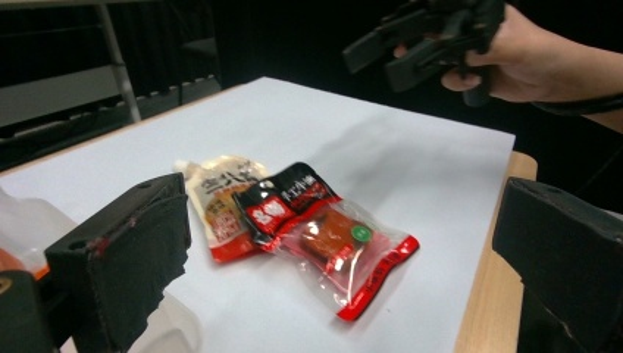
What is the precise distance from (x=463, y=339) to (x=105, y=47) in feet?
6.856

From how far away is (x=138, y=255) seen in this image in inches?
2.67

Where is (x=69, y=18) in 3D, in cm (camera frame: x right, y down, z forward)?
(-116.4, -76.5, 152.5)

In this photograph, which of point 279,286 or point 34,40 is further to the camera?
point 34,40

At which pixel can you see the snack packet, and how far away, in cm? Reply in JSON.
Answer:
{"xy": [323, 236], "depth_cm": 27.2}

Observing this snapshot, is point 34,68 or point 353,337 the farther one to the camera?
point 34,68

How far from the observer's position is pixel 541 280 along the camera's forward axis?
0.075 meters

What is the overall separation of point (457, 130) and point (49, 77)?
191.3cm

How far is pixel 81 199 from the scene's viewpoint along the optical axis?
1.134ft

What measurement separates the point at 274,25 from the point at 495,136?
1.202 meters

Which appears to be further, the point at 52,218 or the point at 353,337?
the point at 52,218

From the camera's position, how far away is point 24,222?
0.259m

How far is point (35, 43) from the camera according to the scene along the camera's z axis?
1472 millimetres

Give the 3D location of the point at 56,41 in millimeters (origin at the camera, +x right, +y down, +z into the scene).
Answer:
(-1233, -654, 1531)

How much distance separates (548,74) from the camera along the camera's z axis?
0.278 metres

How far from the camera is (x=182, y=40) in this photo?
229.9cm

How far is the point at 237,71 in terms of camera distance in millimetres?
1564

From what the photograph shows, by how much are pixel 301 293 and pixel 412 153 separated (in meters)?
0.269
